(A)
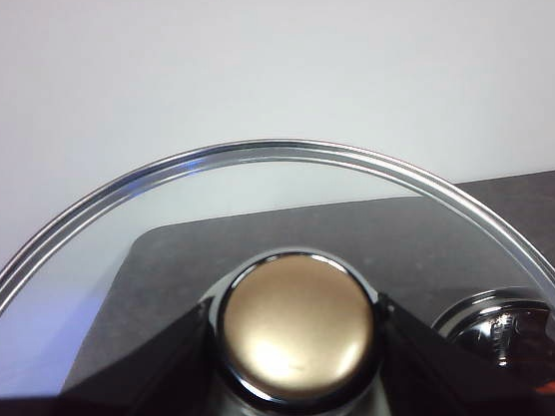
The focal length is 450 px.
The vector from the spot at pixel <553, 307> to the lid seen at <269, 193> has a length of 745 mm.
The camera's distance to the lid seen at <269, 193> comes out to 899 mm.
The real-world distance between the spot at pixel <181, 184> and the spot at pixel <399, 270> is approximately 447 mm.
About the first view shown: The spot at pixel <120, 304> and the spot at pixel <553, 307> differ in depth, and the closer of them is the spot at pixel <553, 307>.
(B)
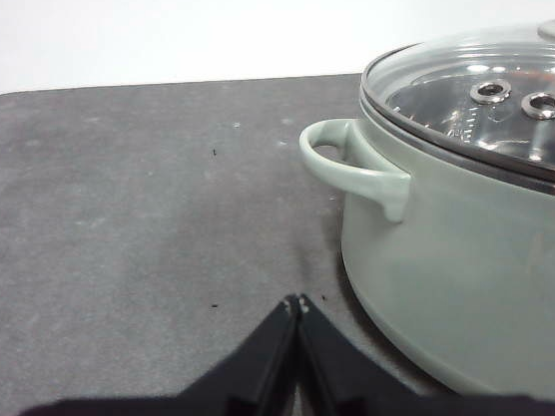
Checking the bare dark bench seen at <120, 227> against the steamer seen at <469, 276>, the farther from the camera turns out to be the bare dark bench.
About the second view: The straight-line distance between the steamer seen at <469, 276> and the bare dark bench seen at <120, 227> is 291 mm.
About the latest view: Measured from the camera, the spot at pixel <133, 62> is 723 mm away.
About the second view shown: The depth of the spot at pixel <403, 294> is 222 mm.
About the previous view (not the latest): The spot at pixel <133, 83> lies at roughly 765 mm from the camera.
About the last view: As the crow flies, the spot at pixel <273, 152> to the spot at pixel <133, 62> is 349 mm.
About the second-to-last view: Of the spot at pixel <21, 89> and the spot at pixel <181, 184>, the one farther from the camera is the spot at pixel <181, 184>.
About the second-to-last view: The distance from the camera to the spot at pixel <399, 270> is 698 mm.
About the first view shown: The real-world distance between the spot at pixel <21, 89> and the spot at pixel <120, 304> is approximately 386 mm.
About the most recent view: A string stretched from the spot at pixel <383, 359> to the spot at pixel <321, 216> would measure 154 mm.
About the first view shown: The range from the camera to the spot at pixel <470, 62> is 777 mm.
